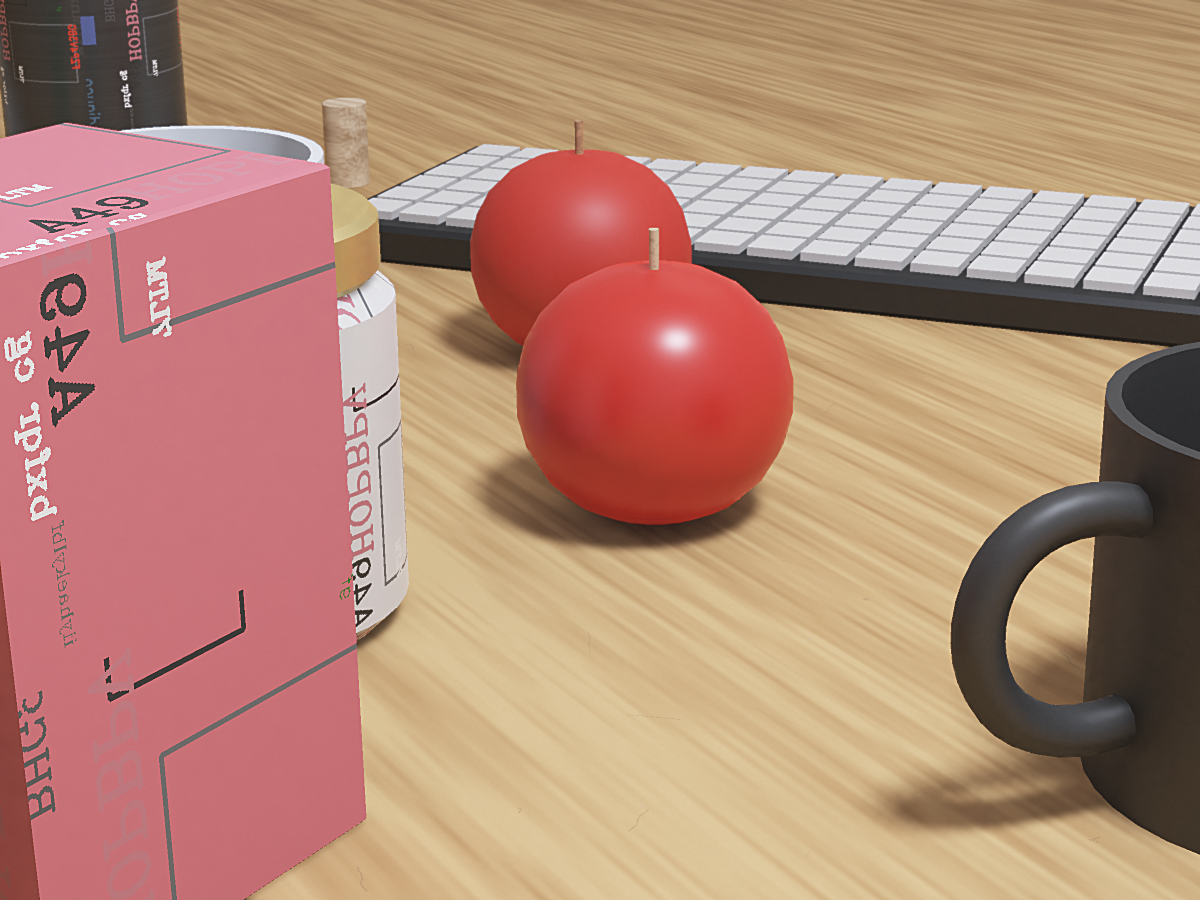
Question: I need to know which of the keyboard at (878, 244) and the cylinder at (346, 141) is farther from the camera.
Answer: the cylinder

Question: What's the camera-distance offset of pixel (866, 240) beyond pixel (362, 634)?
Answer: ~25.8 cm

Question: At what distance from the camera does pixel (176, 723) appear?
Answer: ~37.4 cm

